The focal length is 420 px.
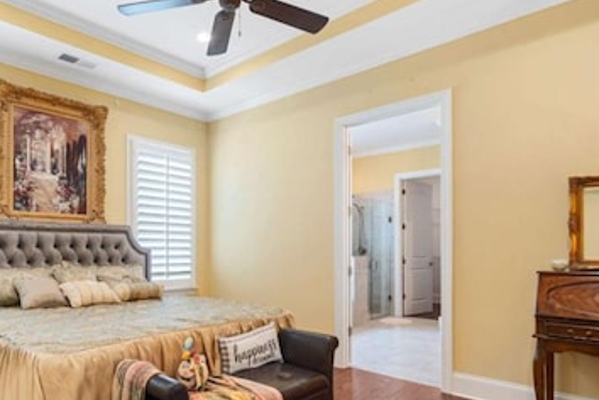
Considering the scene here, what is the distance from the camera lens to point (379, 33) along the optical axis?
149 inches

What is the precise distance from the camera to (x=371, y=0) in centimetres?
361

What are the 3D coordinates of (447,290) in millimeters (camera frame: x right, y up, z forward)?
(1163, -763, 3628)

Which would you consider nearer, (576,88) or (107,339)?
(107,339)

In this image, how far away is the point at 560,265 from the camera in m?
3.06

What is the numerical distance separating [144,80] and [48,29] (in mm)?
1088

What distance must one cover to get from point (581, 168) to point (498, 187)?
0.49 meters

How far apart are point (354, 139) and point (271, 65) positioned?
2.81 m

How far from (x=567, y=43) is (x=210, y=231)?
3883 millimetres

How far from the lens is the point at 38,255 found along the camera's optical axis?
3.49 m

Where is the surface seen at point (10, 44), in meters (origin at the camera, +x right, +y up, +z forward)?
(-2.52, 1.35, 3.47)

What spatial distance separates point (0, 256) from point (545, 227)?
4275 millimetres

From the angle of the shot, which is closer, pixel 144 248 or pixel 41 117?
pixel 41 117

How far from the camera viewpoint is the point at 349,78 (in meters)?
4.41

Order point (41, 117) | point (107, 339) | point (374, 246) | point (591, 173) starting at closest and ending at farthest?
1. point (107, 339)
2. point (591, 173)
3. point (41, 117)
4. point (374, 246)

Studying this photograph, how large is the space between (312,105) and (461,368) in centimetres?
284

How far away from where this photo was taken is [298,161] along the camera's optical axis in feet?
15.3

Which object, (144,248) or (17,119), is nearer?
(17,119)

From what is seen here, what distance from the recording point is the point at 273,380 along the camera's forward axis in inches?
91.2

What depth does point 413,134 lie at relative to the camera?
6.75 meters

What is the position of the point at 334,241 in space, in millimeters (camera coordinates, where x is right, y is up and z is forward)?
(308, -440, 4341)

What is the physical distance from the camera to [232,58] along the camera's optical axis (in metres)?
4.51

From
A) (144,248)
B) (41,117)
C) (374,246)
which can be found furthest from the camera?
(374,246)
